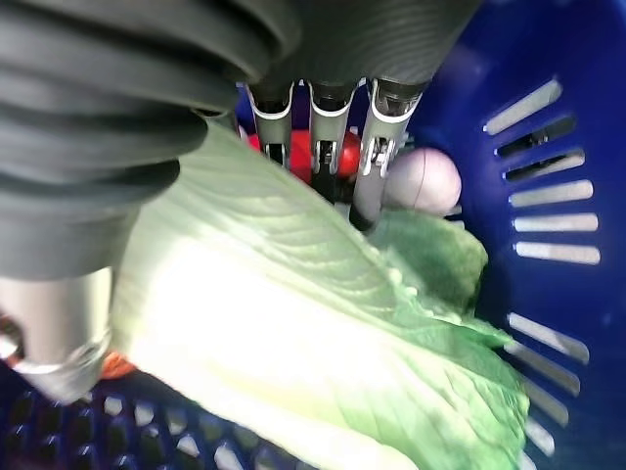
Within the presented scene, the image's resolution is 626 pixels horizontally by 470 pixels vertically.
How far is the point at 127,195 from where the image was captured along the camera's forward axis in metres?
0.073

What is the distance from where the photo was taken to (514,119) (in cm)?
21.1

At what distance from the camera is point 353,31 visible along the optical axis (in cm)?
8.8

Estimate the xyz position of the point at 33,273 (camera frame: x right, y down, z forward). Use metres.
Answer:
(-0.066, 0.006, 0.079)

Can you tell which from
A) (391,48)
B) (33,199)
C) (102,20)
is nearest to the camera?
(102,20)

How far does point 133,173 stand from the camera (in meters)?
0.072

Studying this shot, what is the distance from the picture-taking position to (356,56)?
9.6 cm

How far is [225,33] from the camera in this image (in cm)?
6.0

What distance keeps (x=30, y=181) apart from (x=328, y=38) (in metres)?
0.081

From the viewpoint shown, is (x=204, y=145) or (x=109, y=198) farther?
(x=204, y=145)

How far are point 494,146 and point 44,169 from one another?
27.0 centimetres

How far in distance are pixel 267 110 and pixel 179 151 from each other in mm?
69

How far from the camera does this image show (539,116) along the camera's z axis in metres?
0.195

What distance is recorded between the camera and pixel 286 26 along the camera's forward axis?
7.5cm

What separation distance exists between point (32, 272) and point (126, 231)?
0.023 metres

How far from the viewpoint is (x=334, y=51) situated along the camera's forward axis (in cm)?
9.4

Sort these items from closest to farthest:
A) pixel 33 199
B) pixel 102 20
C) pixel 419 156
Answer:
pixel 102 20, pixel 33 199, pixel 419 156

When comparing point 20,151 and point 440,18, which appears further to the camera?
point 440,18

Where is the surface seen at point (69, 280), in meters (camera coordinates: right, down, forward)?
(-0.061, 0.008, 0.085)

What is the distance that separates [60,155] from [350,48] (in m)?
0.081

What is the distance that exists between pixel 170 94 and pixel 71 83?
1.7 centimetres

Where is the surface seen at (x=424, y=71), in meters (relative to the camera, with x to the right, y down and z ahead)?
(0.042, -0.059, 0.104)
